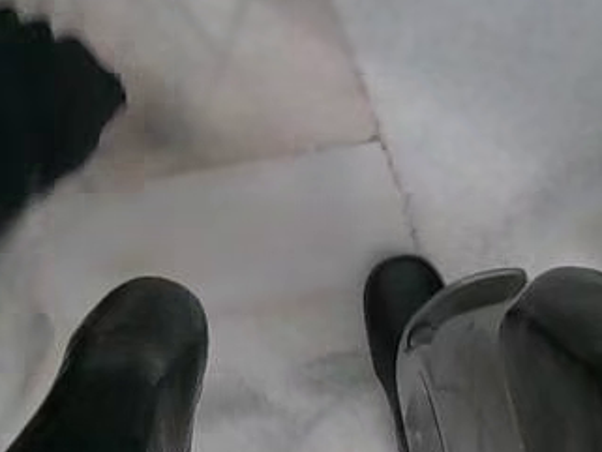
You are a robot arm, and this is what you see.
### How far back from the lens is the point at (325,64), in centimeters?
Its depth is about 57.5 centimeters.

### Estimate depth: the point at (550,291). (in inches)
I'd say 3.8 inches.

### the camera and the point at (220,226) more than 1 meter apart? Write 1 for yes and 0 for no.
0

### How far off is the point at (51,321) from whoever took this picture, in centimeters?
Roughly 60.3 centimeters from the viewpoint.

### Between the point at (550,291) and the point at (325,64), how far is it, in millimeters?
496 millimeters or so.

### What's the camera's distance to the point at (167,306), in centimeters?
9.3 centimeters.

